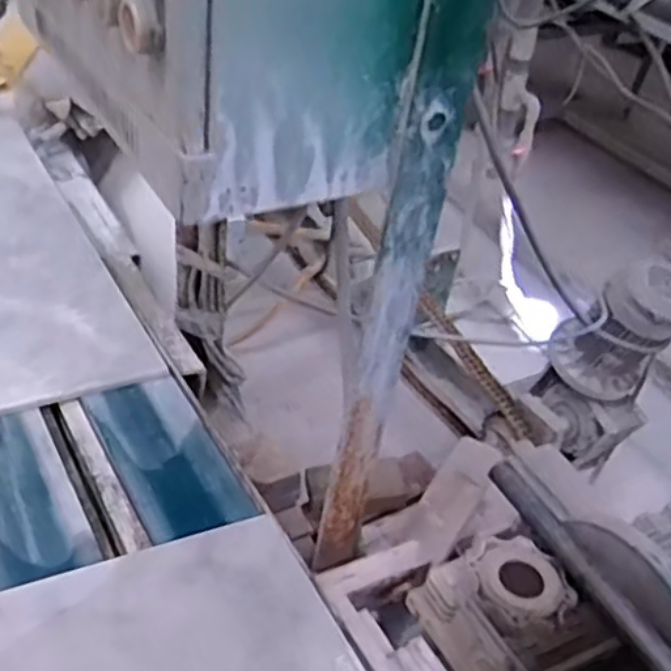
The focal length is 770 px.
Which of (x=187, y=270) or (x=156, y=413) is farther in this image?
(x=187, y=270)

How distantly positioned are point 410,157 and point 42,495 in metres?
0.49

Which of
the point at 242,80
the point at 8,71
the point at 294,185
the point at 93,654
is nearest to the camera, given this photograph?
the point at 242,80

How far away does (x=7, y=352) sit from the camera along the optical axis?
90.7 cm

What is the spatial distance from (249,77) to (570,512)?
103.3 centimetres

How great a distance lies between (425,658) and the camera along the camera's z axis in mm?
707

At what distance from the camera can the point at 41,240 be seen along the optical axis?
1099 mm

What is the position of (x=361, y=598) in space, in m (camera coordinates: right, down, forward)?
(0.027, 0.273, 0.781)

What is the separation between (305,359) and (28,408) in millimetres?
1242

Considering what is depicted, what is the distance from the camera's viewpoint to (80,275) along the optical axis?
102.5cm

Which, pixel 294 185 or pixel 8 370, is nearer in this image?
pixel 294 185

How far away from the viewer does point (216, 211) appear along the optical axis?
1.632 ft

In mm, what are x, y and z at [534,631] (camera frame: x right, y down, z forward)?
(167, 251, 645)

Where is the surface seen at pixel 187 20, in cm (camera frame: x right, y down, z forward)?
(-8.0, -16.6, 43.1)

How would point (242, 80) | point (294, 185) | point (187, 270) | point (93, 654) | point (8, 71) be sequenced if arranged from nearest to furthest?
point (242, 80) < point (294, 185) < point (93, 654) < point (187, 270) < point (8, 71)

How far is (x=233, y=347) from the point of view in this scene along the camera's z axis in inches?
81.05

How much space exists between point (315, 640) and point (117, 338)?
0.47 metres

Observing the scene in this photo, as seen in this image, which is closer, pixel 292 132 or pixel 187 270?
pixel 292 132

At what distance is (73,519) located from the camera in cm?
73.5

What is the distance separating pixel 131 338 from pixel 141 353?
0.03m

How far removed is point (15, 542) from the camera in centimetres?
70.3

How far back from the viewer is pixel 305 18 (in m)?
0.46

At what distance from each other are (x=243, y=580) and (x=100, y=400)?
0.30m
